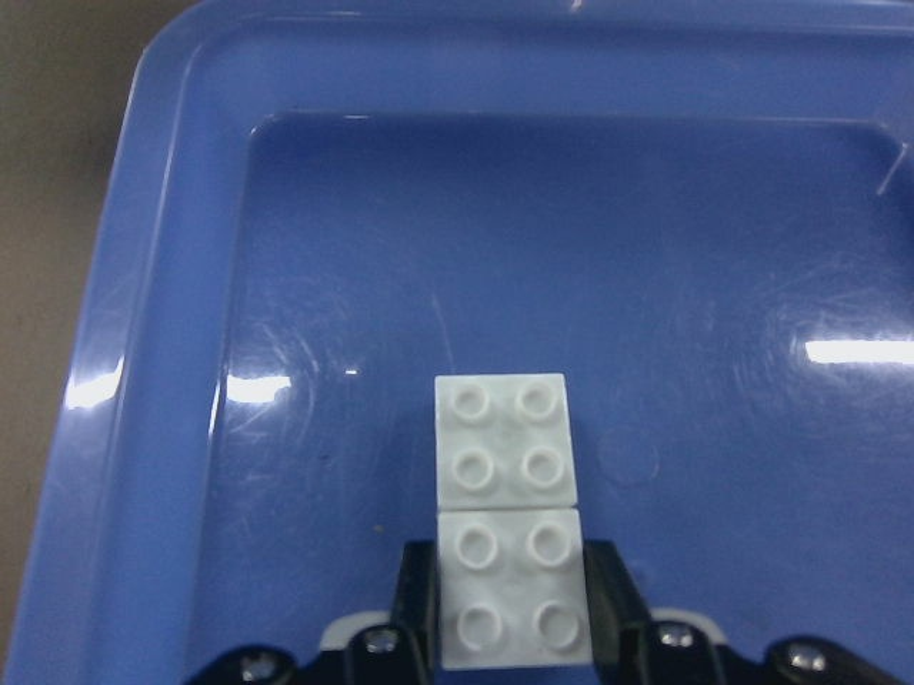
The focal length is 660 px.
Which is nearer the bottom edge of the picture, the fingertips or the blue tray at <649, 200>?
The fingertips are nearer the bottom of the picture than the blue tray at <649, 200>.

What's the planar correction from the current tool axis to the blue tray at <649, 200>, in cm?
Move 5 cm right and 10 cm up to align with the blue tray at <649, 200>.

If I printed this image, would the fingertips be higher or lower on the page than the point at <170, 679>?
In the image, the fingertips appear higher than the point at <170, 679>.

